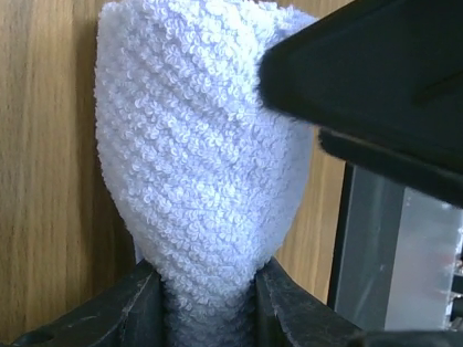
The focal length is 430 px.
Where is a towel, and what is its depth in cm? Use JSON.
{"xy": [207, 168], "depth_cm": 10.5}
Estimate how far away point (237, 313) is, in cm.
11.7
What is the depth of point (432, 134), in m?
0.081
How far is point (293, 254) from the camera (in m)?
0.245
